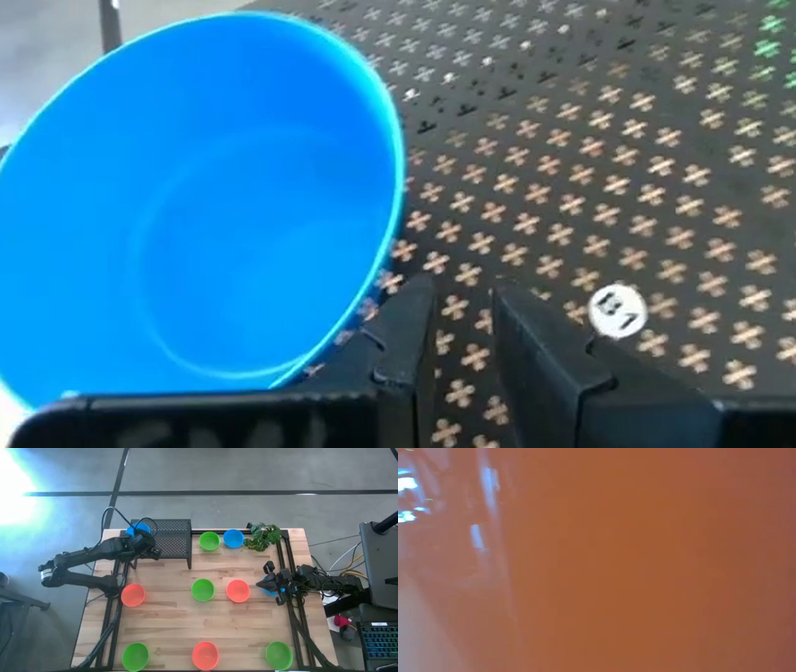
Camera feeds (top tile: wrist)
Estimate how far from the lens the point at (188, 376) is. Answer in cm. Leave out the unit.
14.9

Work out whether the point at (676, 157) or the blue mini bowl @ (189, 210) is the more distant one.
blue mini bowl @ (189, 210)

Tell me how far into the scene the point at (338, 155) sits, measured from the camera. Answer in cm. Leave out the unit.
16.2

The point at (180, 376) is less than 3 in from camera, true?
No.

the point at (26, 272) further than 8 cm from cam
Yes.

